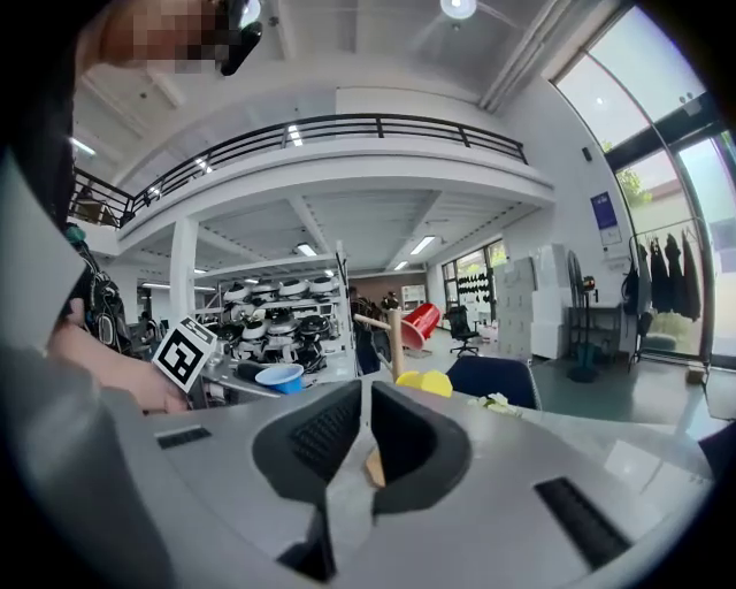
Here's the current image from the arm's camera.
1. Measure how much further back the surface at <336, 206> is relative to the surface at <412, 335>. Use a full sentence.
Measured from the camera, the surface at <336, 206> sits behind the surface at <412, 335> by 2.28 meters.
2. Depth to the surface at <265, 223>, please. Use a full sentence.
The picture puts the surface at <265, 223> at a depth of 2.69 meters.
3. For this image, determine the depth of the surface at <276, 209>. Use a full sentence.
The distance from the camera to the surface at <276, 209> comes out to 2.38 meters.
4. What distance is the surface at <263, 273> from the camera at? Use a full sentence.
The range from the camera to the surface at <263, 273> is 2.10 meters.
5. What's the camera depth reading for the surface at <308, 261>? Use a full sentence.
The estimated depth of the surface at <308, 261> from the camera is 1.70 meters.
